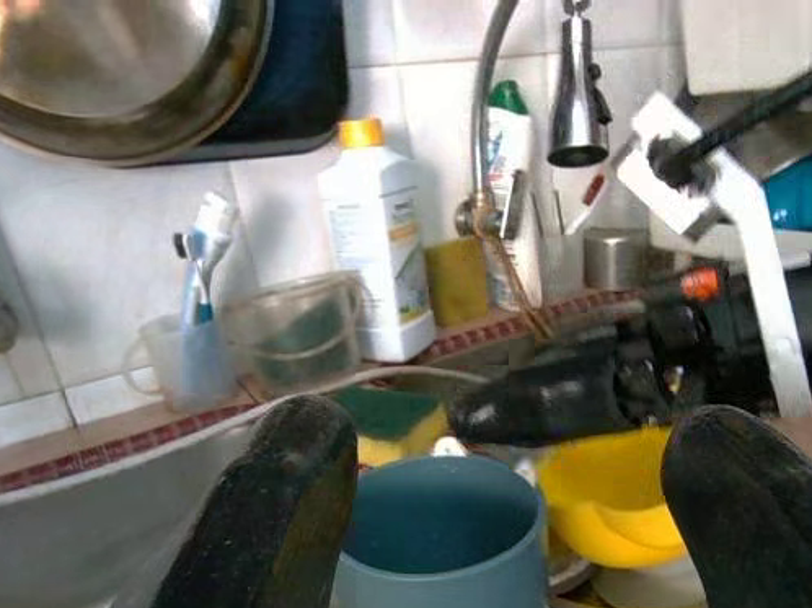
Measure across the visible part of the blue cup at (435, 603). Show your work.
Actual size ~ 7.6 cm
Edge pixels: (340, 606), (545, 600)
Apparent size = sqrt((545 - 340)**2 + (606 - 600)**2) = 205 px
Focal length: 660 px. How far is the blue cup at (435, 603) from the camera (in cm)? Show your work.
Depth = focal length * actual size / apparent size = 660 * 7.6 / 205 = 24.5 cm
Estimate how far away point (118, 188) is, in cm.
56.3
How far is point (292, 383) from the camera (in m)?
0.58
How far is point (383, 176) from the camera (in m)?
0.59
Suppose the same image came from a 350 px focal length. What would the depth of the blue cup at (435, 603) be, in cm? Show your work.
Depth = focal length * actual size / apparent size = 350 * 7.6 / 205 = 13.0 cm
